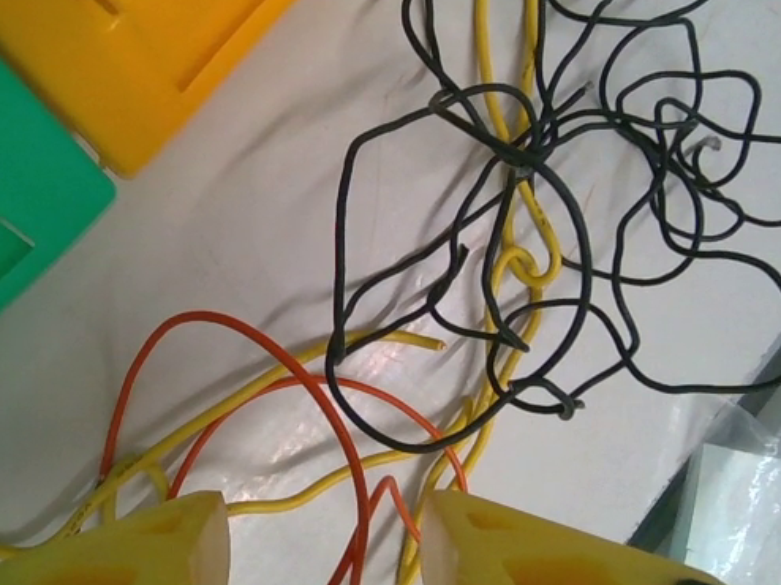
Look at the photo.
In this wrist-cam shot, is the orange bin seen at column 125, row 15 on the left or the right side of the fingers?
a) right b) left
b

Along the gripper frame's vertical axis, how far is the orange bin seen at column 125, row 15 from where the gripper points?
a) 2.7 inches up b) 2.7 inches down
a

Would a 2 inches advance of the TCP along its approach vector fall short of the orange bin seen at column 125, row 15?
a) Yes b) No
b

